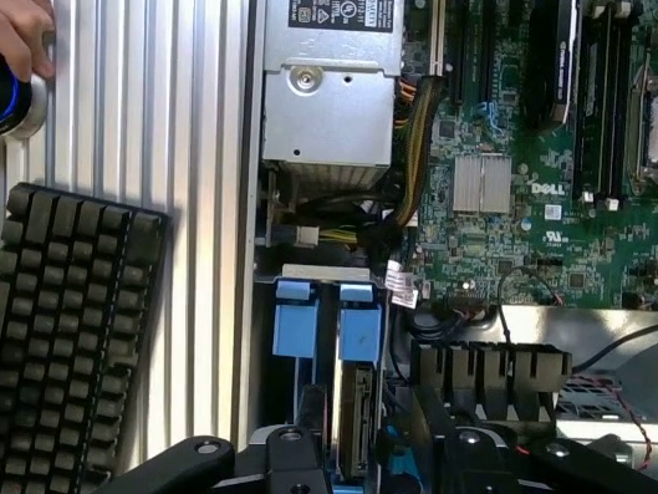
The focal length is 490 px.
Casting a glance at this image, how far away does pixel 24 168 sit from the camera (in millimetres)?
411

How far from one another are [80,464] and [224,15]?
38.4cm

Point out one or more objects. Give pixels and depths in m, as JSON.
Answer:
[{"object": "disk", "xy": [358, 426], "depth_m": 0.260}, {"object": "motherboard", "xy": [532, 195], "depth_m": 0.387}, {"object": "power supply", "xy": [330, 97], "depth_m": 0.239}]

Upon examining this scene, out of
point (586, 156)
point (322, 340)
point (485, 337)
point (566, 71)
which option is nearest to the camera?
point (322, 340)

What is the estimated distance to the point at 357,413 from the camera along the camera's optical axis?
260 mm

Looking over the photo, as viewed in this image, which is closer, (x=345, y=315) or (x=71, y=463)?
(x=345, y=315)

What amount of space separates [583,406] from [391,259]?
172 millimetres

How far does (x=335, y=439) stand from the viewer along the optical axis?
262 mm

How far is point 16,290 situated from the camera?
38.4cm

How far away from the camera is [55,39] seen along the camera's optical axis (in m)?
0.410

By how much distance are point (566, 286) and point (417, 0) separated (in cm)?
25.4

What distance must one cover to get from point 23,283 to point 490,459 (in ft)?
1.284

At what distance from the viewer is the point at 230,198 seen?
0.412 metres

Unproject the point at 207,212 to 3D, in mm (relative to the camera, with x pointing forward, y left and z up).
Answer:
(413, 102, 29)

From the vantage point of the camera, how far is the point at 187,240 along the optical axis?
1.354 feet

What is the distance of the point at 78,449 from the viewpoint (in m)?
0.384

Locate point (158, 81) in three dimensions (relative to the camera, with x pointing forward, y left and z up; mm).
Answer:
(410, 143, 138)

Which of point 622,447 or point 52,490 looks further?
point 52,490
